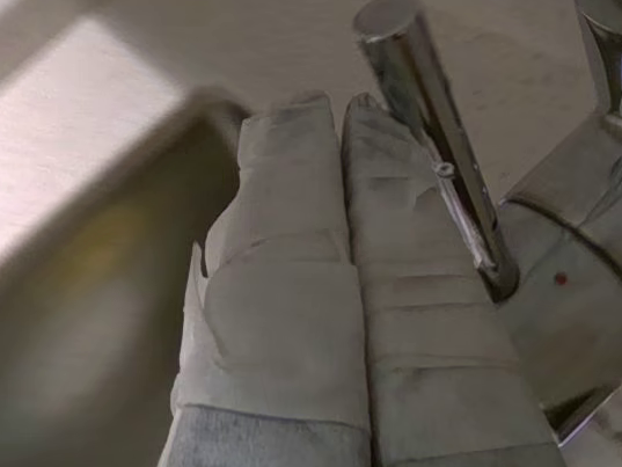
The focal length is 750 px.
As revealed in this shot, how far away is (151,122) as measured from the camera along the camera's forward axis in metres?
0.42

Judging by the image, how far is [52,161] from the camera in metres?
0.45

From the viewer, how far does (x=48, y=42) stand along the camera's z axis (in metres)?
0.54

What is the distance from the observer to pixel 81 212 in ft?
1.36

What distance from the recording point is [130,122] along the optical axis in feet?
1.42

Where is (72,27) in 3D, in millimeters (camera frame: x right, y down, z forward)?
(-182, -157, 543)

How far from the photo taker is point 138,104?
442mm

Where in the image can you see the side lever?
(433, 117)

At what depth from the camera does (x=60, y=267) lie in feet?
1.38

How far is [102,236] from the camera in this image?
426 millimetres
